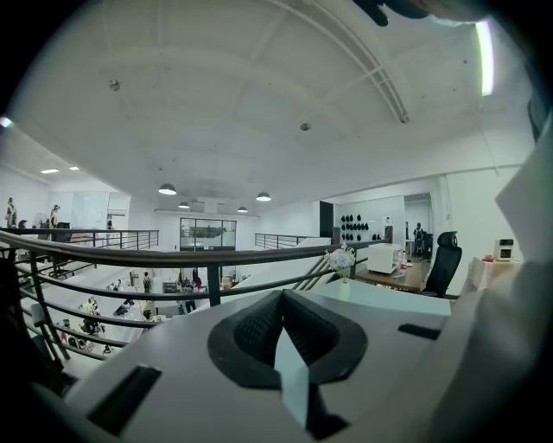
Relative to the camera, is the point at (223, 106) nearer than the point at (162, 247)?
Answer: Yes
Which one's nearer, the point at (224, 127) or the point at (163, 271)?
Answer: point at (224, 127)
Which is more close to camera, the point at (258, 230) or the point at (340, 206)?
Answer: point at (340, 206)
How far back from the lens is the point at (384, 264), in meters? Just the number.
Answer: 1.01
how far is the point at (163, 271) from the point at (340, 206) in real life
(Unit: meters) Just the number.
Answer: 9.47
